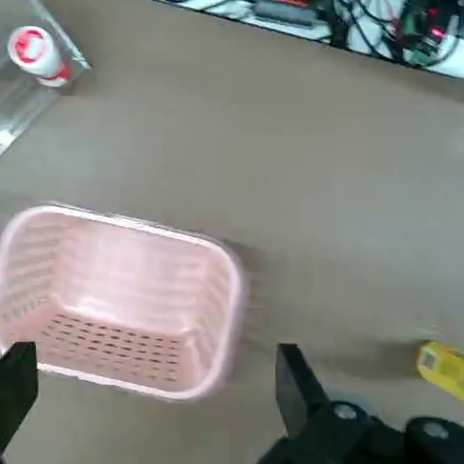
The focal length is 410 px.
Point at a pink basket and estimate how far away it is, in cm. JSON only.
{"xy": [128, 303], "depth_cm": 64.4}
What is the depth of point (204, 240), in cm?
47.3
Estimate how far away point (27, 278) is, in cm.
55.1
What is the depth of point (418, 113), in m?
0.64
